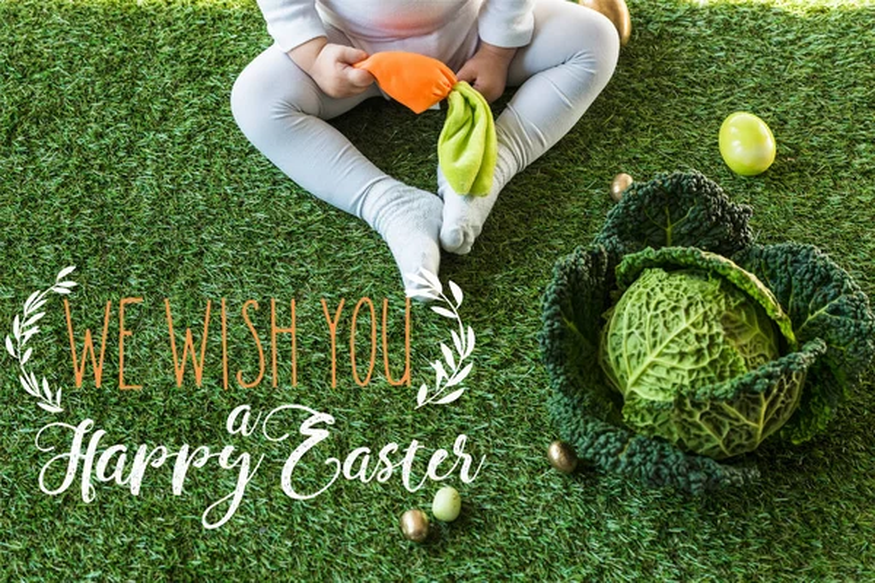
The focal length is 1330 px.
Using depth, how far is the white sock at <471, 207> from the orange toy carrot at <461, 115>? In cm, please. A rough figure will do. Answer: About 8 cm.
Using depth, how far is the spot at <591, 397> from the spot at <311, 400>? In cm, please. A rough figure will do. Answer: About 26 cm.
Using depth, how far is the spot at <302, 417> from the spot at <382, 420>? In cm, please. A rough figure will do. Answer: About 7 cm.
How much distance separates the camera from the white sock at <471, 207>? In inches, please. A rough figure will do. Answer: The white sock at <471, 207> sits about 48 in away.
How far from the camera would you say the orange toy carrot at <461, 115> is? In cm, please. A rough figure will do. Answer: It's about 122 cm away.
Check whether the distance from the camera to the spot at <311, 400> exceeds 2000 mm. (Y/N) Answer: N
